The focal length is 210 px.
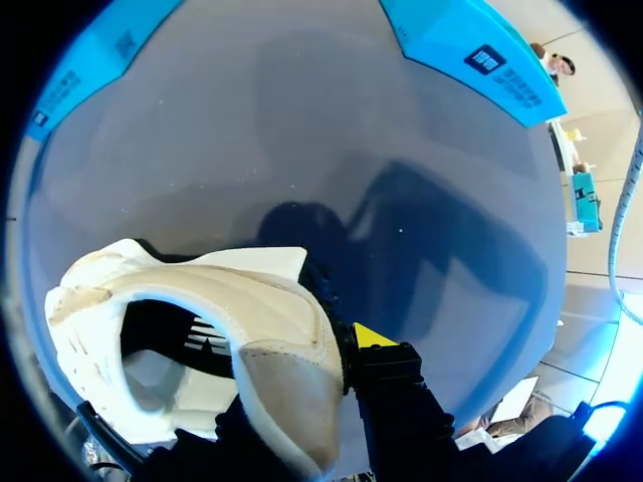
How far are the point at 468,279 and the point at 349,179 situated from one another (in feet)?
0.603

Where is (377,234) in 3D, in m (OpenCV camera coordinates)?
(0.037, -0.011, 0.185)

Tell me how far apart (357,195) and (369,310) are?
104 millimetres

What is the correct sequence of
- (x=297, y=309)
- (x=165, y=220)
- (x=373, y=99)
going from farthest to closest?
(x=373, y=99) > (x=165, y=220) > (x=297, y=309)

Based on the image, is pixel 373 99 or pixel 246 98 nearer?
pixel 246 98

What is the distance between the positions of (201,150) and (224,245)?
0.088 meters

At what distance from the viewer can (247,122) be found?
0.499 ft

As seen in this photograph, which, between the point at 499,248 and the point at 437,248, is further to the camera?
the point at 499,248

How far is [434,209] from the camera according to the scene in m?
0.201

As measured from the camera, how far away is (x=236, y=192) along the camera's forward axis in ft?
0.504

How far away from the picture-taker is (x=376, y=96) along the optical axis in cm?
18.2

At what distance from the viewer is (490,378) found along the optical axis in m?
0.257

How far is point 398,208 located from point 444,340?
0.168 metres

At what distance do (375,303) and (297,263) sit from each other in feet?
0.334

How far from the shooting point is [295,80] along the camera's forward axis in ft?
0.525

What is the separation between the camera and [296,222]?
0.549 feet

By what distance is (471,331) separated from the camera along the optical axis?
8.94 inches

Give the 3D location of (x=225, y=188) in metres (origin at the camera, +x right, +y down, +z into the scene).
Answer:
(-0.090, -0.048, 0.151)

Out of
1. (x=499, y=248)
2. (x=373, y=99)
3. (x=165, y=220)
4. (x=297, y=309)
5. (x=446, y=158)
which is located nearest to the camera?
(x=297, y=309)

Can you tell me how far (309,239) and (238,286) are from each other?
0.099 m

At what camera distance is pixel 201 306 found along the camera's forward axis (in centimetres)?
6.3

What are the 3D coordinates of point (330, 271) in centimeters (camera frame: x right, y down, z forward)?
(-0.5, 2.0, 17.5)

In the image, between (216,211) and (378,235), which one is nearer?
(216,211)
